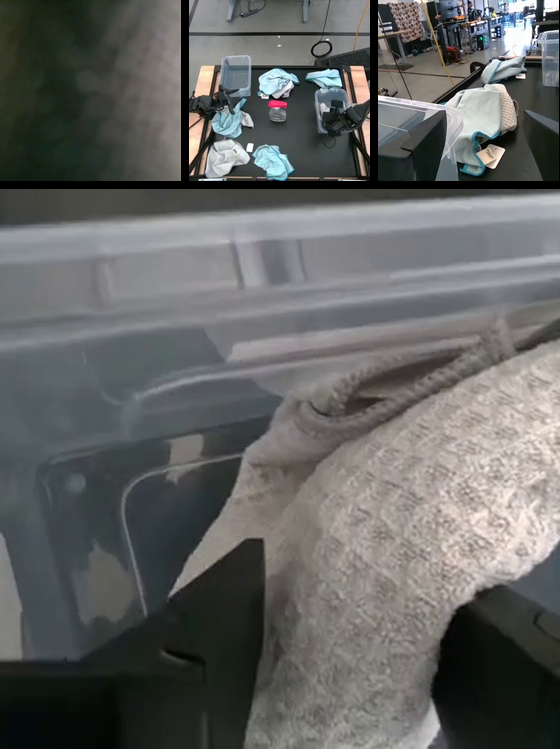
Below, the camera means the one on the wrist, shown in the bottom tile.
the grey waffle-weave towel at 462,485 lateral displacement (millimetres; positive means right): +17
